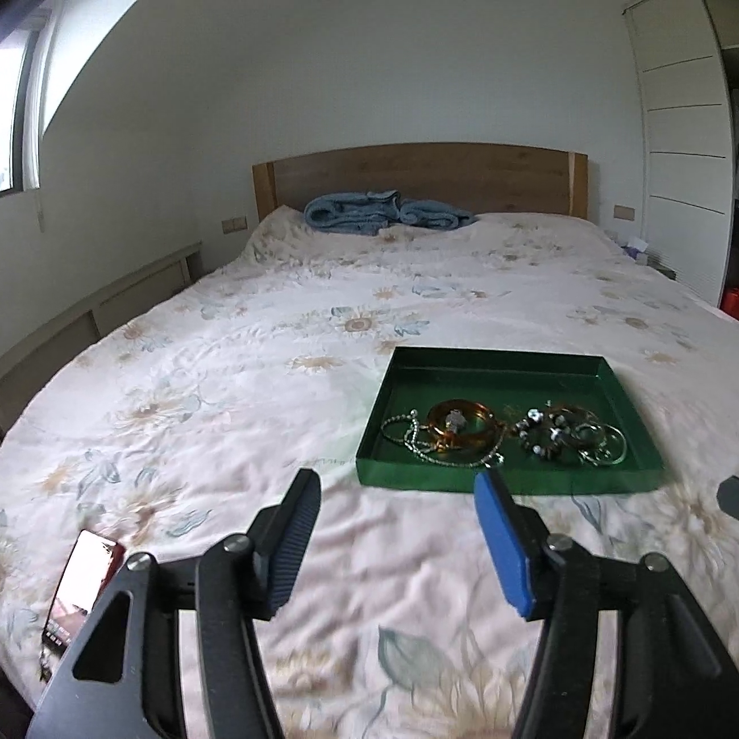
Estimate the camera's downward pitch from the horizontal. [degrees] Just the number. 30
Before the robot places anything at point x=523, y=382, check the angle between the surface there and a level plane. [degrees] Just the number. 3
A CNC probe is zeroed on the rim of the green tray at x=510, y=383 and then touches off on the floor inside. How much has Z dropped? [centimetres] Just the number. 2.6
